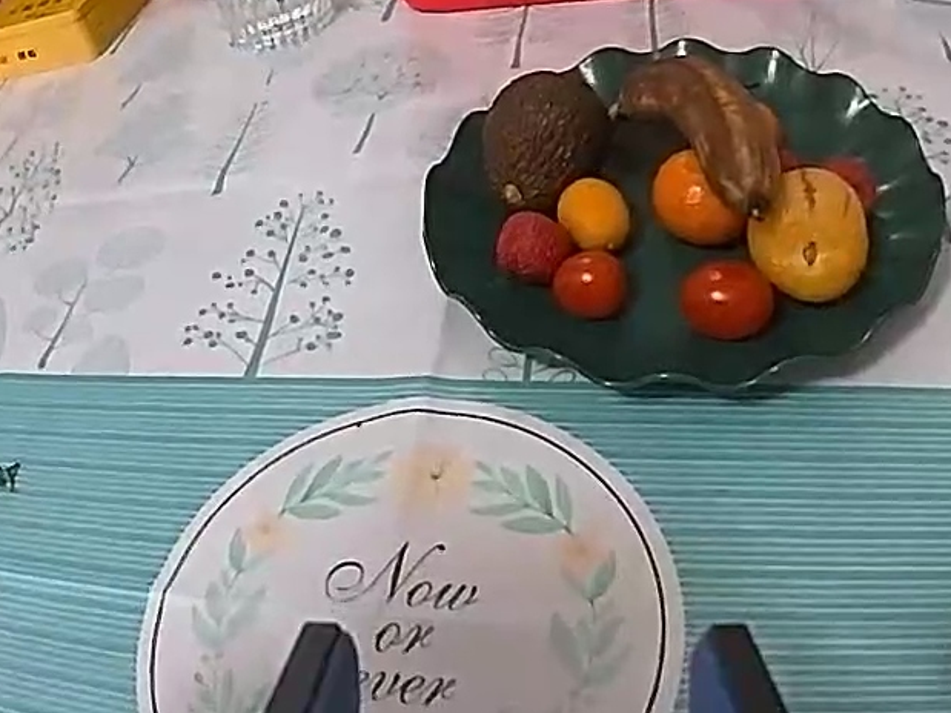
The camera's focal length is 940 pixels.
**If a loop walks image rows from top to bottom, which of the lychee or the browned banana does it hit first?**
The browned banana

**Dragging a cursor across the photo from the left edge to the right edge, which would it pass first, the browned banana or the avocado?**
The avocado

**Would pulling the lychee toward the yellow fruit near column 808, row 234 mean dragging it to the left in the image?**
No

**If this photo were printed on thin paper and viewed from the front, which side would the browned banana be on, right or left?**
Right

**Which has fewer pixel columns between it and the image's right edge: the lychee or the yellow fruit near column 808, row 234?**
The yellow fruit

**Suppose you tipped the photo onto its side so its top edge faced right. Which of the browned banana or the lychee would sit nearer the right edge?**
The browned banana

